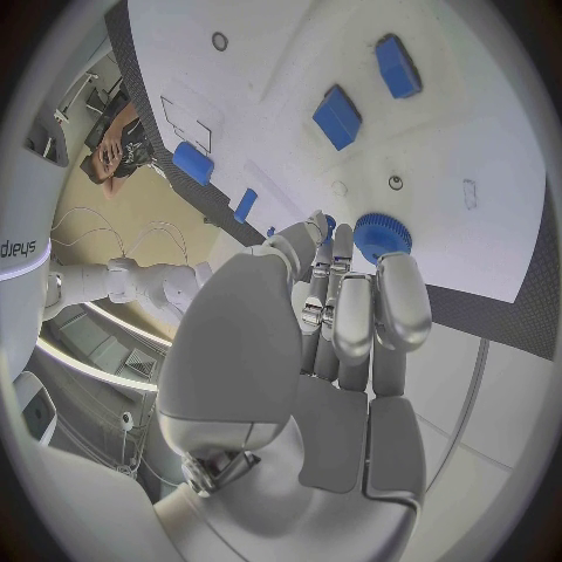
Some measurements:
I want to know how far the surface at (220, 116) is from the camera. Measure in centimetres. Number only.
=> 11.2
camera to the surface at (385, 184) distance pls
Measure in centimetres. Number only.
=> 9.3
From the camera, how far is the surface at (242, 111)? Measure in centimetres. Number only.
=> 10.1
quick q: the surface at (363, 205) farther from cam than the surface at (153, 205)? Yes or no?
=> no
depth of the surface at (232, 193)
Measure in centimetres. Number only.
=> 25.8
